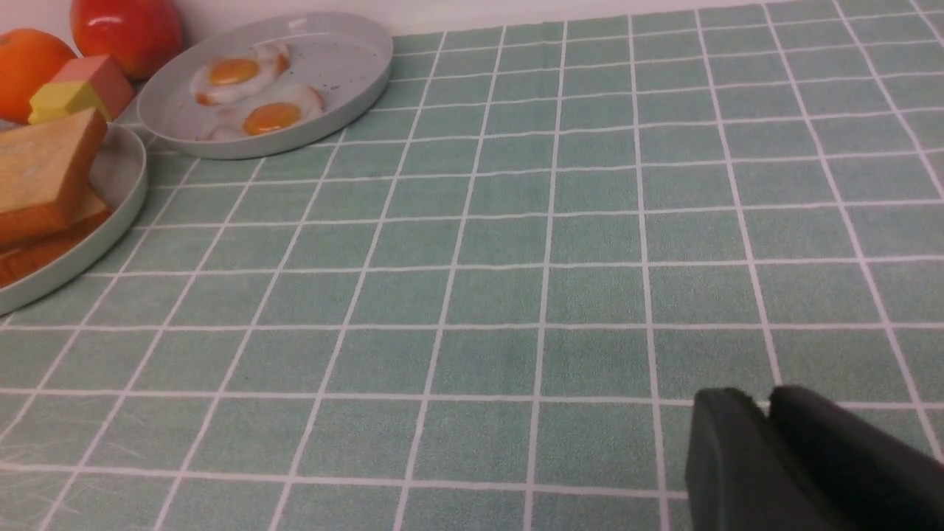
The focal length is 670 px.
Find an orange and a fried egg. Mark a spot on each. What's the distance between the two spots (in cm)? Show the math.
Orange: pixel (34, 50), depth: about 49.5 cm
Fried egg: pixel (234, 76), depth: about 51.7 cm
Difference across the image: about 14.1 cm
Depth difference = 51.7 - 49.5 = 2.2 cm
Total distance = sqrt(difference across the image^2 + depth difference^2) = sqrt(14.1^2 + 2.2^2) = 14.3 cm
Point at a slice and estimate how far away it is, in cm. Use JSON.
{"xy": [47, 150], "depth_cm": 39.5}
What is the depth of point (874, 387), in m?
0.261
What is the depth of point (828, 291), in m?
0.298
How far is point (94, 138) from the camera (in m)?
0.419
